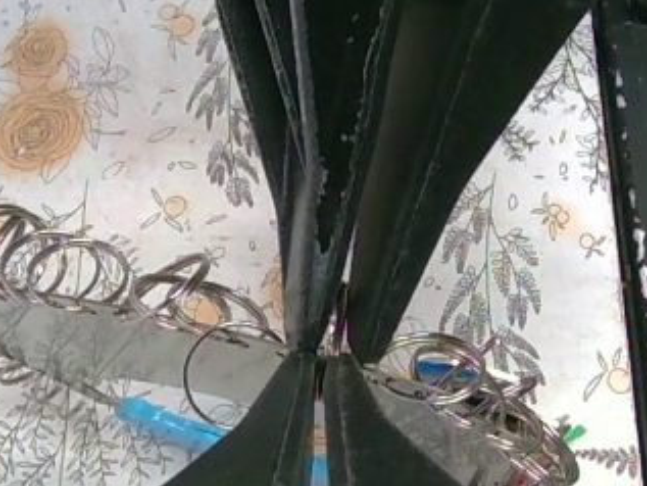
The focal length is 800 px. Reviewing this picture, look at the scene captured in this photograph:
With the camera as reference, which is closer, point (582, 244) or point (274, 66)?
point (274, 66)

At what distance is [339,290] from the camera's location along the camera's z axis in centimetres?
14.9

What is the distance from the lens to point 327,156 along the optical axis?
0.407ft

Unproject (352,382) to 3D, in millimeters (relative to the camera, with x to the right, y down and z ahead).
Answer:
(5, 22, 125)

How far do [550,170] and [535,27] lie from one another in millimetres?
195

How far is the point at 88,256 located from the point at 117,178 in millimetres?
35

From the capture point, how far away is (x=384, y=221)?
5.30 inches

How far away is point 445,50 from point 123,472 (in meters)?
0.213

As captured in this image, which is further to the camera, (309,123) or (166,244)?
(166,244)

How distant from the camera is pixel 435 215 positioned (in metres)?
0.131

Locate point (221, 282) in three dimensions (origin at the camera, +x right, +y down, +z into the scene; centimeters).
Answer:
(-3.8, 1.5, 30.0)

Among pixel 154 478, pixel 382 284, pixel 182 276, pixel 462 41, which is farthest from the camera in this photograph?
pixel 182 276

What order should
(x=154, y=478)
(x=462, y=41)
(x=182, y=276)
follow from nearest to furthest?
(x=462, y=41), (x=154, y=478), (x=182, y=276)

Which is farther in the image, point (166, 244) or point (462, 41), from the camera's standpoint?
point (166, 244)

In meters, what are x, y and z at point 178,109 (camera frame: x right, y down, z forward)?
(-0.061, -0.056, 0.335)

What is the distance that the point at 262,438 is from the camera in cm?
9.9

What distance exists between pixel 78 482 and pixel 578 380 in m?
0.177

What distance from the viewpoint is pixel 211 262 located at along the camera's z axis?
304mm

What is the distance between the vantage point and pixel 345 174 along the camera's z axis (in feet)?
0.413

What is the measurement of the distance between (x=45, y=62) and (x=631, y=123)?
0.818 feet

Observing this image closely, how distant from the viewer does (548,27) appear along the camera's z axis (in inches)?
4.43

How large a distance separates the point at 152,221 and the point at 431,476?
0.799 ft

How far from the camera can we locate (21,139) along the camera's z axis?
340mm
